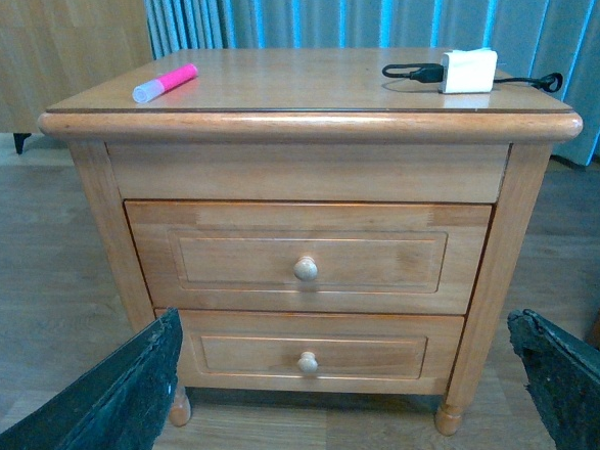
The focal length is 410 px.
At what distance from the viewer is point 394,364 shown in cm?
52.5

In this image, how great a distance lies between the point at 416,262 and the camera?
43.4 cm

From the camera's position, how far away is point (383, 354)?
1.690ft

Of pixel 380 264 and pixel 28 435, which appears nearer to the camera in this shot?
pixel 28 435

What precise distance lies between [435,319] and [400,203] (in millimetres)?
164

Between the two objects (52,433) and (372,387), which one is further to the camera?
(372,387)

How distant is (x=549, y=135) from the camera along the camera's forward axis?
13.52 inches

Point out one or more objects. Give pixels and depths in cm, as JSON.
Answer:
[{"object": "pink marker", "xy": [167, 83], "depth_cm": 42.1}, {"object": "white charger", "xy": [468, 70], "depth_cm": 38.4}, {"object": "drawer", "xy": [237, 259], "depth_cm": 44.8}, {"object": "small round knob", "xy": [306, 269], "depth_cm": 42.7}]

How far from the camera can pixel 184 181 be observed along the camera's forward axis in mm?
403

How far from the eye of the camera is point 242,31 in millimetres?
1357

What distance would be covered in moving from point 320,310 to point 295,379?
5.42 inches

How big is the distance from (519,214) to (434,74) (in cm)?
16.2

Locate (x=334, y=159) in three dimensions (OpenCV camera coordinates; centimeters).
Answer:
(3.2, -6.1, 37.7)

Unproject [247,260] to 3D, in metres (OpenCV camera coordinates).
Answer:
(-0.057, 0.039, 0.448)

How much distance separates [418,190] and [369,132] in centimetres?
8.2

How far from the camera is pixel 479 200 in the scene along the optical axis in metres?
0.39

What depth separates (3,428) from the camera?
66.1 cm

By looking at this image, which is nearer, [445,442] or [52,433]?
[52,433]
